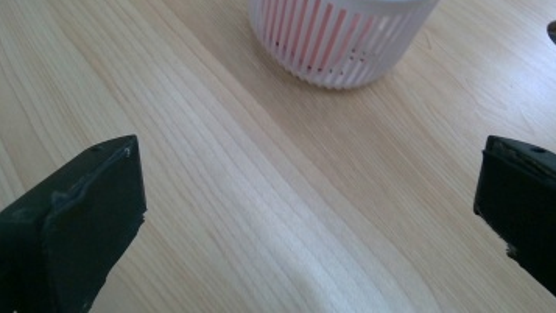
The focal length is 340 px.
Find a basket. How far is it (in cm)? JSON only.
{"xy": [354, 16], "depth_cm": 17.1}
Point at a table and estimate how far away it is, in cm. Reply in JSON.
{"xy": [204, 173], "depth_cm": 20.3}
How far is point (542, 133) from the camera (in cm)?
24.9
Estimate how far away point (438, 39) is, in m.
0.286
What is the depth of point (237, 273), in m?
0.178
